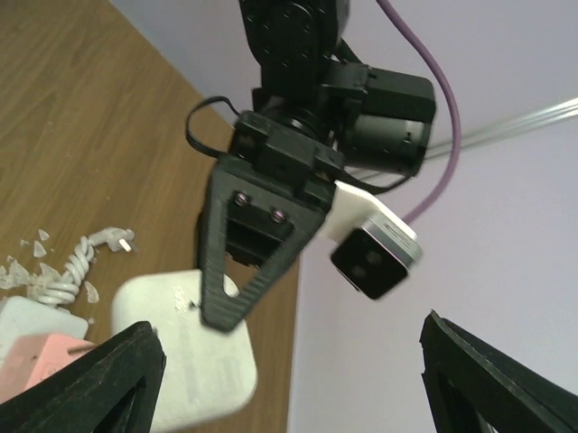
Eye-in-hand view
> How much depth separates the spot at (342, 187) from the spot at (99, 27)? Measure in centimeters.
approx. 30 cm
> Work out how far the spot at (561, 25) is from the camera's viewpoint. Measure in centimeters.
approx. 56 cm
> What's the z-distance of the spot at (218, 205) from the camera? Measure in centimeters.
approx. 18 cm
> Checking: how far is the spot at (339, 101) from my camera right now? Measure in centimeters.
approx. 24 cm
